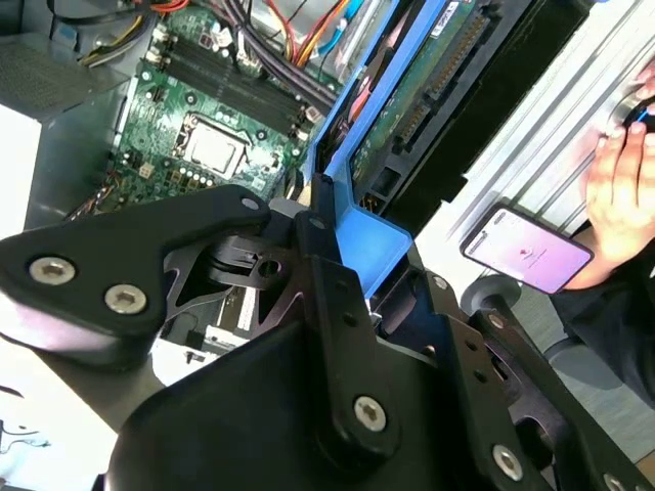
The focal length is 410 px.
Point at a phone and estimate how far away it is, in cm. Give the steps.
Location: (508, 242)
Edges: (514, 277), (540, 225)
Apparent size = √((540 - 514)² + (277 - 225)²) = 58 px
Real size ≈ 7.6 cm
Depth = focal length · real size / apparent size = 410 · 7.6 / 58 = 53.7 cm
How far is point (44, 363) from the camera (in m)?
0.06
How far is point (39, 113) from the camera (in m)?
0.27
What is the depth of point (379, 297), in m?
0.14
